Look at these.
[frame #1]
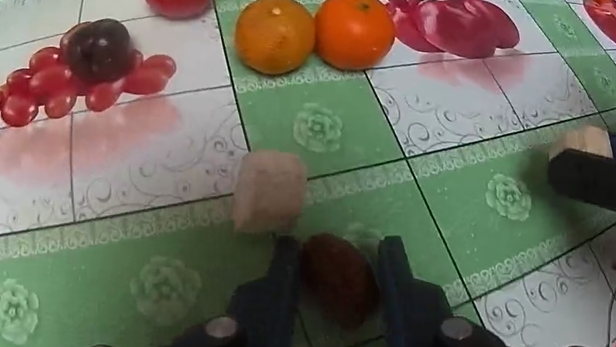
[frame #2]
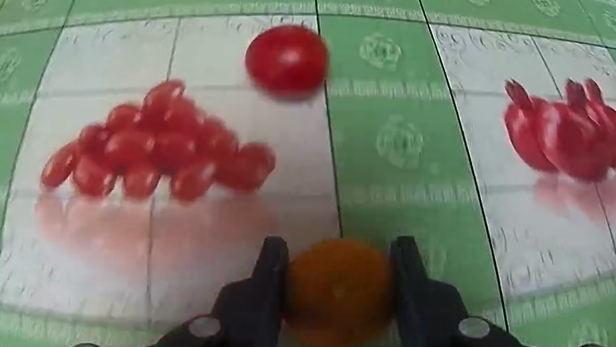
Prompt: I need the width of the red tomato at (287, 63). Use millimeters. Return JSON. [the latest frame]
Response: {"estimate_mm": 32}

